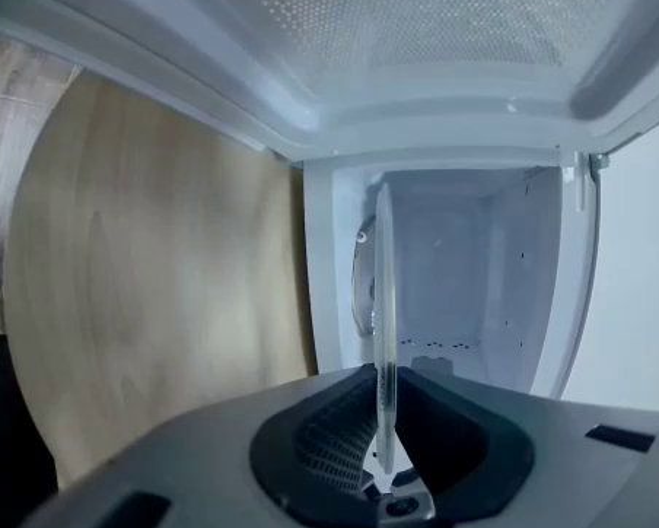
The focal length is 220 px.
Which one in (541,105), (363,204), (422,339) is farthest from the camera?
(422,339)

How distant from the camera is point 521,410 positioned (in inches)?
1.75

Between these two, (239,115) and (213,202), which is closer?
(239,115)

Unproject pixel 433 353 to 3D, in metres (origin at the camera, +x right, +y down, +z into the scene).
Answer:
(0.184, 0.168, 0.355)

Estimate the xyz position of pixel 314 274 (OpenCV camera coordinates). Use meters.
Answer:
(-0.013, 0.009, 0.190)

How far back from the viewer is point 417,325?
415mm

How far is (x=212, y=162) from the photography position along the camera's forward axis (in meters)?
0.127

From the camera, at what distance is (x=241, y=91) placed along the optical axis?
8.8cm

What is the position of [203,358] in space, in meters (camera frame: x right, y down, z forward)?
(-0.082, 0.058, 0.131)

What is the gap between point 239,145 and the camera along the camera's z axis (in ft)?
0.463

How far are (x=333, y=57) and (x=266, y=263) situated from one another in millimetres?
143

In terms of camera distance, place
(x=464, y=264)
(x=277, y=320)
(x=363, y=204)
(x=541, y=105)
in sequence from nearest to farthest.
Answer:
1. (x=541, y=105)
2. (x=277, y=320)
3. (x=363, y=204)
4. (x=464, y=264)

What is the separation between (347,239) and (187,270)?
13.6cm

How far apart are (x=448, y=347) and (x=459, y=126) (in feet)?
1.266

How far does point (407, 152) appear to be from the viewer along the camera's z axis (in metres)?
0.137

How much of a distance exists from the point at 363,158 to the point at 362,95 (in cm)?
5.8

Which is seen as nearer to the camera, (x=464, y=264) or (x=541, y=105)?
(x=541, y=105)

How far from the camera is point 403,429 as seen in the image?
0.292 feet

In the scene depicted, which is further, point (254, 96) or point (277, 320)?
point (277, 320)

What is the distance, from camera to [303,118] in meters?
0.117

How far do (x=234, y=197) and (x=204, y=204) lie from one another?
22 millimetres

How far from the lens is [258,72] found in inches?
3.21

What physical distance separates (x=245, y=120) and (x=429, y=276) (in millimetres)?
379
